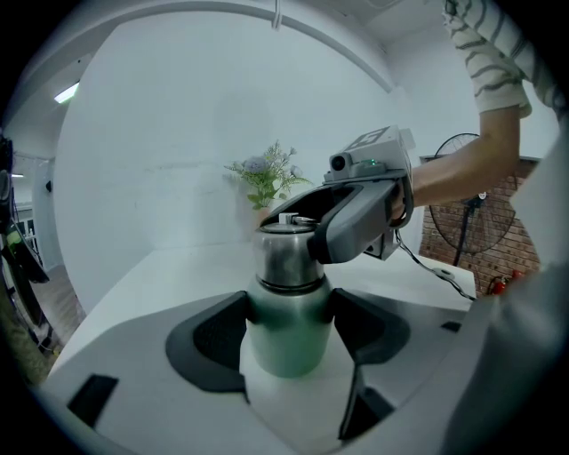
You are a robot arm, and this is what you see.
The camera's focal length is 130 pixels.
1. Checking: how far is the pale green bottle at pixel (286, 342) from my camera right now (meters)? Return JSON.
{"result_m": 0.089}
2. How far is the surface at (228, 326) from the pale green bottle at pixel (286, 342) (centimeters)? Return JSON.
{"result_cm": 5.0}
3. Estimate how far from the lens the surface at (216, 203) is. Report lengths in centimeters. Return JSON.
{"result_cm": 43.6}
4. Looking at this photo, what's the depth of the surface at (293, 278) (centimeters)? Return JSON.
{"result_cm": 8.8}
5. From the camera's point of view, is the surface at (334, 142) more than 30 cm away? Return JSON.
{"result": true}
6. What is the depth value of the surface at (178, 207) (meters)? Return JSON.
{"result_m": 0.382}
